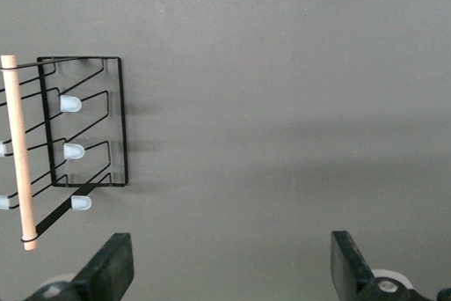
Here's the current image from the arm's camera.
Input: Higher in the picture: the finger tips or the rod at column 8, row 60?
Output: the rod at column 8, row 60
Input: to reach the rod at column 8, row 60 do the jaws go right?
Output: nope
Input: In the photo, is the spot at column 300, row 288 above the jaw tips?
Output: nope
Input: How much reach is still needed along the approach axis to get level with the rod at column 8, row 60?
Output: 22.8 centimetres
